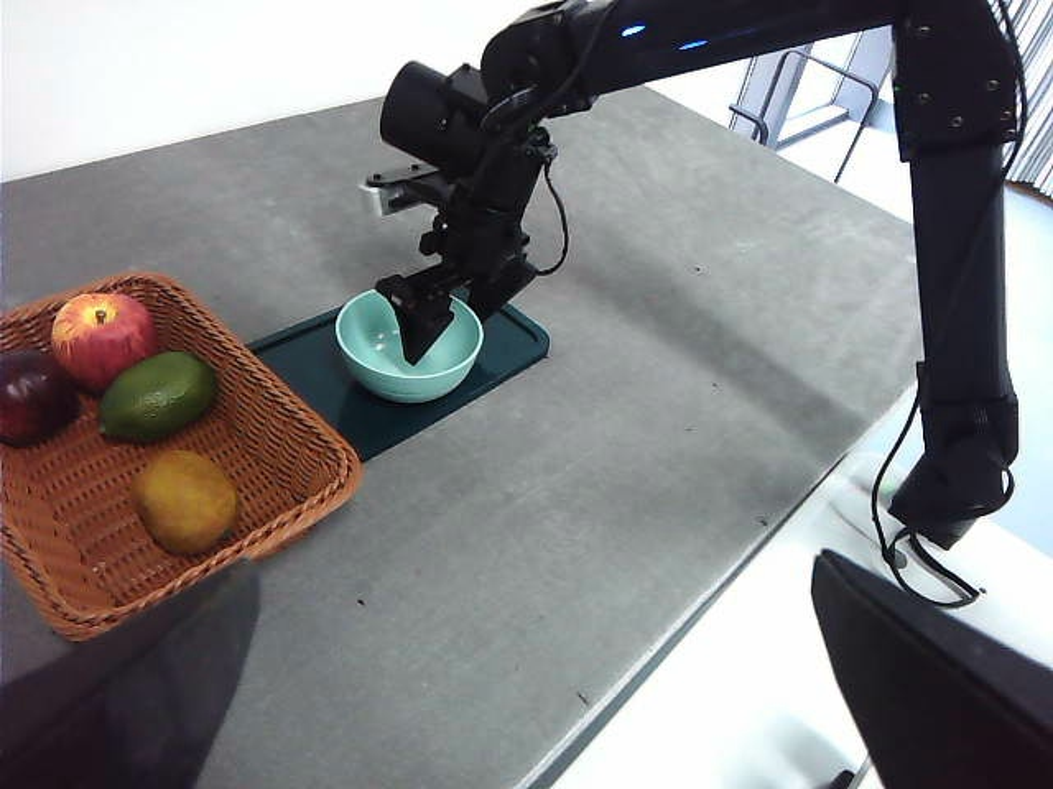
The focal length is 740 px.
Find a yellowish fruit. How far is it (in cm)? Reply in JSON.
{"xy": [186, 502], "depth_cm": 47.3}
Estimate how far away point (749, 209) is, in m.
0.995
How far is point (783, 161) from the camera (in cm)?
112.1
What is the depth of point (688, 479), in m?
0.632
